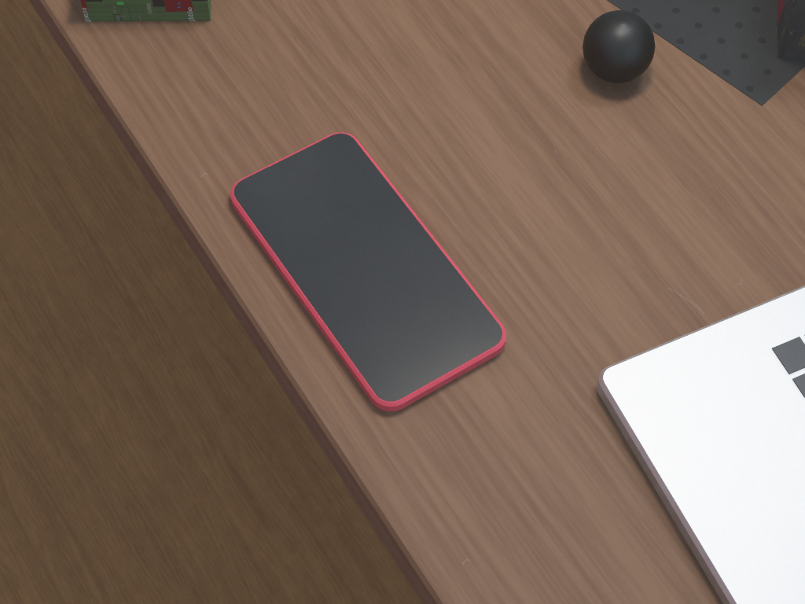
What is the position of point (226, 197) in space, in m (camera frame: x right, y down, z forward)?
(-0.094, -0.056, 0.838)

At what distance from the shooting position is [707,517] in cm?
72.8

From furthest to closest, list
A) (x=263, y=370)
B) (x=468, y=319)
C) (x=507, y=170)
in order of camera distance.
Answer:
(x=263, y=370)
(x=507, y=170)
(x=468, y=319)

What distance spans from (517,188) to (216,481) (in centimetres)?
84.3

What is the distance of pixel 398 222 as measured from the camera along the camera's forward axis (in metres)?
0.820

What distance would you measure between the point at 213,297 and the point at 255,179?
902mm

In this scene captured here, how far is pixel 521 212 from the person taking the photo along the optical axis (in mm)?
833

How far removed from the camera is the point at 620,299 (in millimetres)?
805

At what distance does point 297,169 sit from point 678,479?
0.261 m

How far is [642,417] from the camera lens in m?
0.756

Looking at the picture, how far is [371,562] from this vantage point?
5.123 feet

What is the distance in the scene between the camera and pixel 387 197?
0.828 meters

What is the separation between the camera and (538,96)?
2.871 ft

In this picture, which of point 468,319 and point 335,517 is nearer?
point 468,319

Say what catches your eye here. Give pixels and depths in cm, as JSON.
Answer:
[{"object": "ball", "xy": [619, 46], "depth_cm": 84.9}]

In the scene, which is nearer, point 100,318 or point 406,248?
point 406,248

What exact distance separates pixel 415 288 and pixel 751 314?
0.170 m

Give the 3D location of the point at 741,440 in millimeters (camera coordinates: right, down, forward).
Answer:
(162, 66, 749)
